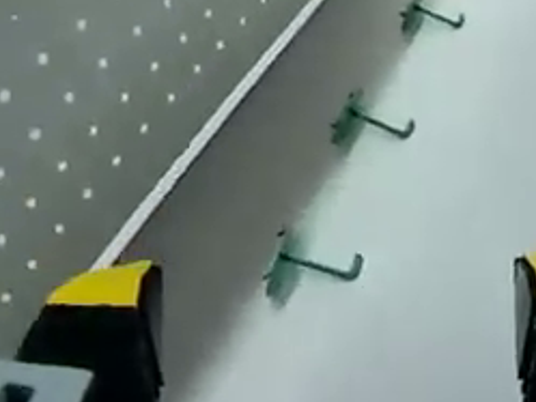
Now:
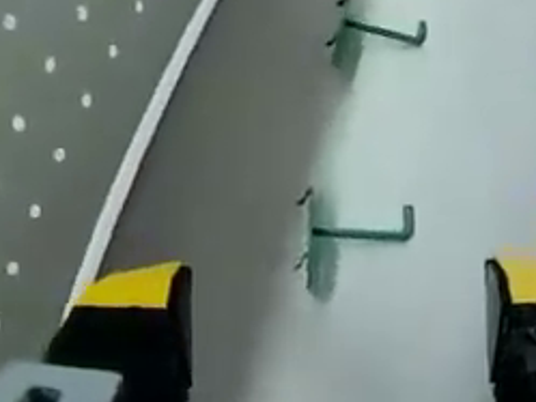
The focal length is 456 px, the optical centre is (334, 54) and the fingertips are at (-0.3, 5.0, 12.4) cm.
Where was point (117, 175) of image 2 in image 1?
[130, 217]
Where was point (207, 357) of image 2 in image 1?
[174, 357]
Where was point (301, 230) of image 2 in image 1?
[273, 255]
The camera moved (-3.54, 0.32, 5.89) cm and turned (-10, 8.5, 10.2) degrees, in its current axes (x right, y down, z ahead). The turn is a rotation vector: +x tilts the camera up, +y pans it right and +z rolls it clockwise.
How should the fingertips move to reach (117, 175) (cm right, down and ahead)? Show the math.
In image 1: (130, 217)
Lens distortion: too large to triangulate
Depth ≈ 19.3 cm
Right of the camera ≈ -10.3 cm
Down from the camera ≈ 5.7 cm
Offset = (right, down, depth) − fingertips = (-10.3, 5.7, 19.3) − (-0.3, 5.0, 12.4) = (-10.0, 0.7, 6.9) cm
Would closing now pinch that exact spot? no
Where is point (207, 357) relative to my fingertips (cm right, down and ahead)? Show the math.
In image 1: (174, 357)
Lens distortion: too large to triangulate
Depth ≈ 14.7 cm
Right of the camera ≈ -5.0 cm
Down from the camera ≈ 12.1 cm
Offset = (right, down, depth) − fingertips = (-5.0, 12.1, 14.7) − (-0.3, 5.0, 12.4) = (-4.7, 7.1, 2.3) cm
Would closing now pinch that exact spot? no
